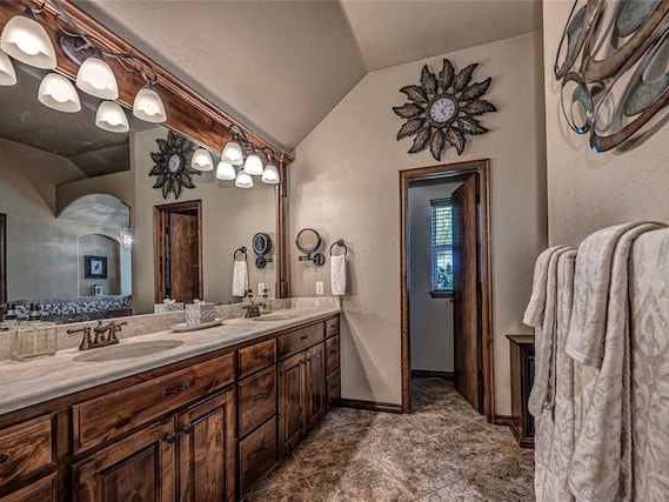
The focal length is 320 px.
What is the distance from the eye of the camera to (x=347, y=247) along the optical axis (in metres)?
3.03

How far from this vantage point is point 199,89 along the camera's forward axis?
2.23 meters

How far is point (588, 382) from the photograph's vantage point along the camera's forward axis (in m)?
0.71

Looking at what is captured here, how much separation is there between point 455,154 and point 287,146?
161 cm

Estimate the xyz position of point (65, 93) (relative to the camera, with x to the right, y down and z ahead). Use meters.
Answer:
(-1.24, -0.73, 1.54)

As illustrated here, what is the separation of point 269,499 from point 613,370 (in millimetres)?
1847

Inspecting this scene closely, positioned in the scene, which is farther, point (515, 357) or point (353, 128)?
point (353, 128)

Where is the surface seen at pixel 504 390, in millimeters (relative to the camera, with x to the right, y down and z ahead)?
(1404, 1146, 2526)

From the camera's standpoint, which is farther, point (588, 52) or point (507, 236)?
point (507, 236)

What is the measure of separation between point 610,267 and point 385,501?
1.74m

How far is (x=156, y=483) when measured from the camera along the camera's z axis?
1250 millimetres

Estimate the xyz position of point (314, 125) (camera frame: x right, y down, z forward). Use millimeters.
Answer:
(-189, -1251, 3156)

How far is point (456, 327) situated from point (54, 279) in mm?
3231

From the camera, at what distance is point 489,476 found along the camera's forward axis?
188 centimetres

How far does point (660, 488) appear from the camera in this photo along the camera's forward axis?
51cm

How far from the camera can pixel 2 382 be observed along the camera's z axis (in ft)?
3.32

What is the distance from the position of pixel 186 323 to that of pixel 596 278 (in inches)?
80.8

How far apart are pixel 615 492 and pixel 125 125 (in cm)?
236

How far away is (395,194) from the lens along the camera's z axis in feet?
9.46

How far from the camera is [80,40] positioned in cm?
157

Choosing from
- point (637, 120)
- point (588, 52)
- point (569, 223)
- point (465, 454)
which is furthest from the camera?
point (465, 454)

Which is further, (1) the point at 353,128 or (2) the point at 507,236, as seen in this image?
(1) the point at 353,128

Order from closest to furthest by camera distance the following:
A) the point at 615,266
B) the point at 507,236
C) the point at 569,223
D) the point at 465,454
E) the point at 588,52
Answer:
the point at 615,266, the point at 588,52, the point at 569,223, the point at 465,454, the point at 507,236
